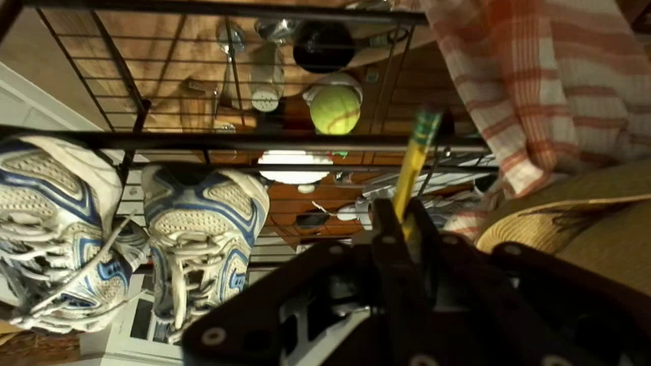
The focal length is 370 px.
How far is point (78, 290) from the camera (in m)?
0.307
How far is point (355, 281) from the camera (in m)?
0.122
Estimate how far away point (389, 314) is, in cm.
8.5
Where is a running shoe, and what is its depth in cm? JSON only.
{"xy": [206, 210], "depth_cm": 27.6}
